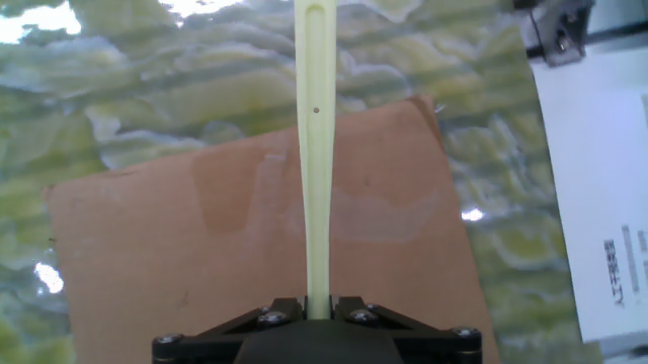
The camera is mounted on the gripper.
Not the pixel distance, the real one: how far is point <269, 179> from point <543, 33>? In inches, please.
9.3 in
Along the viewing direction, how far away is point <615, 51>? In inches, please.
14.1 in
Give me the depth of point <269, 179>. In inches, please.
13.1 in
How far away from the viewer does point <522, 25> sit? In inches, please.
14.0 in
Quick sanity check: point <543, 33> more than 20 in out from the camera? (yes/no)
no
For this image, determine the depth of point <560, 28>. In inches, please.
13.4 in
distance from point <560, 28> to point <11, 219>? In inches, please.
16.7 in
